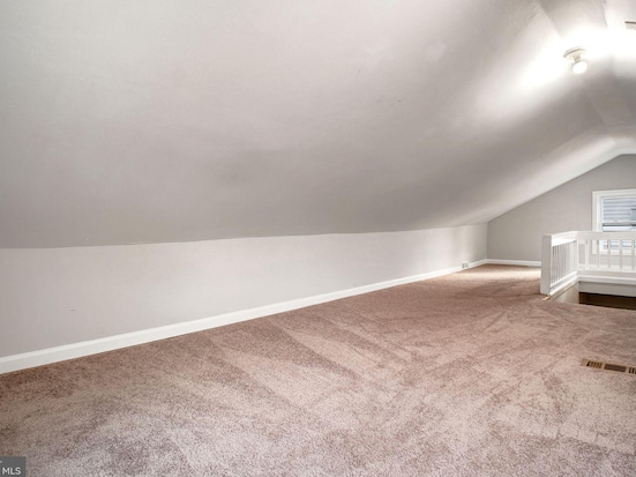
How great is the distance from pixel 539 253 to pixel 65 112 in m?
9.01

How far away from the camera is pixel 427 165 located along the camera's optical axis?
414cm

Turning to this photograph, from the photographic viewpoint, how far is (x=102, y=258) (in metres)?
3.03

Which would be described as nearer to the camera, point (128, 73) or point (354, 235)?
point (128, 73)

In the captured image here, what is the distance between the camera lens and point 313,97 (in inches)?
94.8

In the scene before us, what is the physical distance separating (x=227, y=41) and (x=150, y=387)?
1993 mm

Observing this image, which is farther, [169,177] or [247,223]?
[247,223]

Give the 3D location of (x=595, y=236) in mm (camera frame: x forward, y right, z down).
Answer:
(5951, 4205, -35)

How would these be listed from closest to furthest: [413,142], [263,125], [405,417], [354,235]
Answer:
1. [405,417]
2. [263,125]
3. [413,142]
4. [354,235]

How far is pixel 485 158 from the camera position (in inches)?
185

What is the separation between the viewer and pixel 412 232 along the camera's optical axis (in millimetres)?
6512

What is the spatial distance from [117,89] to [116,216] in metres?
1.19

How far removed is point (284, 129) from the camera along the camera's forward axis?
2.57 metres

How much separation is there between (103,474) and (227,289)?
7.72ft

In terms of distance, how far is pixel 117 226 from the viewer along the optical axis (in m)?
2.86

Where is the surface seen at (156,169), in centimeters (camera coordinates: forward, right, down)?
(244, -102, -44)

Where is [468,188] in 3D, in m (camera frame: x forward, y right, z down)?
(5.50, 2.11, -0.70)

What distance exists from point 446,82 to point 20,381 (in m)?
3.52

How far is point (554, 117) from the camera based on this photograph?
14.4 feet

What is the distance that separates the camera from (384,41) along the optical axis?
2217 mm

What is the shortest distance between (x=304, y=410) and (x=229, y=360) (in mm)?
950

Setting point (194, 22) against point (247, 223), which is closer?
point (194, 22)

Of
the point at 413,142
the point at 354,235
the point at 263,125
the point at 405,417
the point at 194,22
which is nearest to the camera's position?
the point at 194,22
